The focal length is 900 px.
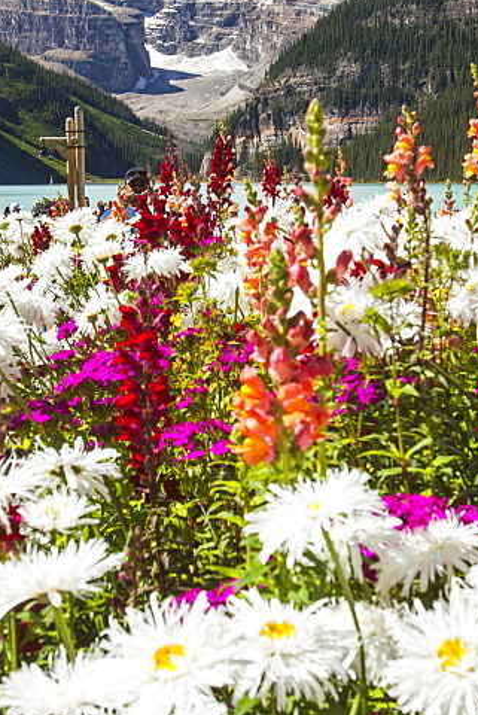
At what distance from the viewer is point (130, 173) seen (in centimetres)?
841

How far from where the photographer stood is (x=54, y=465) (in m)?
2.82

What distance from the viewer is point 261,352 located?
7.94 feet

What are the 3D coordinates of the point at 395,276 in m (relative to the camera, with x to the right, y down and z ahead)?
(0.76, -0.39, 4.49)

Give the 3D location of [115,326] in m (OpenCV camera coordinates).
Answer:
(-0.85, -0.21, 6.13)

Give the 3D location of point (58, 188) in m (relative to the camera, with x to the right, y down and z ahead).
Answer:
(-4.77, -4.45, 23.77)

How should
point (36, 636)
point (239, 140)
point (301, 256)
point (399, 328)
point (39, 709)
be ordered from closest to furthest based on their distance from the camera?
point (39, 709), point (36, 636), point (301, 256), point (399, 328), point (239, 140)

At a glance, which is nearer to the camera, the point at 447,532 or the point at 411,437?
the point at 447,532

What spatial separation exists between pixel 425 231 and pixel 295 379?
246cm

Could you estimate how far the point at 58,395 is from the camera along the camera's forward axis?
4.44m

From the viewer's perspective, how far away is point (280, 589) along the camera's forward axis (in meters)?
2.26

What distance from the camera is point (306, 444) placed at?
2.36m

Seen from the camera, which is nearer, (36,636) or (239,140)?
(36,636)

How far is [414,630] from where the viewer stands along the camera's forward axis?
1856 mm

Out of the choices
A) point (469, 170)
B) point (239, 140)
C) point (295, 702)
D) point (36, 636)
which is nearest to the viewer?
point (295, 702)

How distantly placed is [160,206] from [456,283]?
2085 millimetres

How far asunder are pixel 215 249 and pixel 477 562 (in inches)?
181

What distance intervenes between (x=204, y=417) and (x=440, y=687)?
10.0ft

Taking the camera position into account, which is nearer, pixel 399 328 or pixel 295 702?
pixel 295 702

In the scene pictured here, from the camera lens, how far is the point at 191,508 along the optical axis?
13.2 ft

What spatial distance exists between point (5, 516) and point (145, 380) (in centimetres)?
99

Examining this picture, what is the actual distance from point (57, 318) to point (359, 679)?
4468 millimetres

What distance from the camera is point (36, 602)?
2979mm
